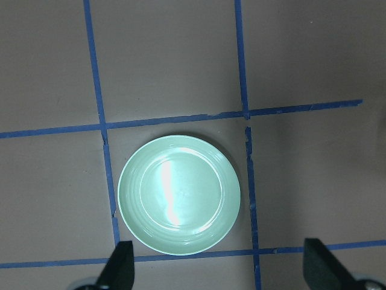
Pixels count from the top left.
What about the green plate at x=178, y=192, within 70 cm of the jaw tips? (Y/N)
Y.

